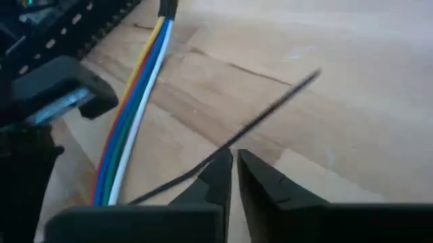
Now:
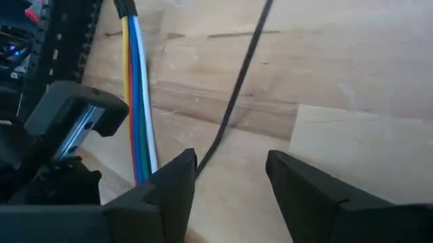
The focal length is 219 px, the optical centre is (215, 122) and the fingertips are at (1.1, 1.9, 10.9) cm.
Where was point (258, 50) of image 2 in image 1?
[270, 92]
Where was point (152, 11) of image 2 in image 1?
[186, 24]
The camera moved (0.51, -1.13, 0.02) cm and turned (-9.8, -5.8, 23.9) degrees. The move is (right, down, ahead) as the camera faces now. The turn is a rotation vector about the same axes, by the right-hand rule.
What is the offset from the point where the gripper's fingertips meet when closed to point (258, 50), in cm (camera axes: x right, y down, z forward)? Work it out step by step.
In image 1: (270, 92)
Lens distortion: small
Without the rotation = (270, 92) rotated by (9.8, 5.8, -23.9) degrees = (270, 26)
Disparity in y = 26 - 50 = -24 px
Pixels from centre = 26 - 122 = -96 px
Depth = (focal length * move down - pixels from centre * move ahead) / disparity = (219 * (-1.13) - (-96) * 0.02) / (-24) = (-247.47 - (-1.92)) / (-24) = -245.55 / (-24) = 10.2 cm
Right of the camera = (x - centre x) * depth / focal length = (258 - 215) * 10.2 / 219 = 2.0 cm
Down from the camera = (y - centre y) * depth / focal length = (50 - 122) * 10.2 / 219 = -3.4 cm
Offset = (right, down, depth) - fingertips = (2.0, -3.4, 10.2) - (1.1, 1.9, 10.9) = (0.9, -5.3, -0.7) cm
Between the fingers? no
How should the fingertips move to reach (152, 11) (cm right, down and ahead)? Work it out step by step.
In image 1: (186, 24)
Lens distortion: small
Without the rotation = (186, 24) rotated by (9.8, 5.8, -23.9) degrees = (158, -4)
Disparity in y = -4 - 11 = -15 px
Pixels from centre = -4 - 122 = -126 px
Depth = (focal length * move down - pixels from centre * move ahead) / disparity = (219 * (-1.13) - (-126) * 0.02) / (-15) = (-247.47 - (-2.52)) / (-15) = -244.95 / (-15) = 16.3 cm
Right of the camera = (x - centre x) * depth / focal length = (152 - 215) * 16.3 / 219 = -4.7 cm
Down from the camera = (y - centre y) * depth / focal length = (11 - 122) * 16.3 / 219 = -8.3 cm
Offset = (right, down, depth) - fingertips = (-4.7, -8.3, 16.3) - (1.1, 1.9, 10.9) = (-5.8, -10.2, 5.4) cm
Between the fingers? no
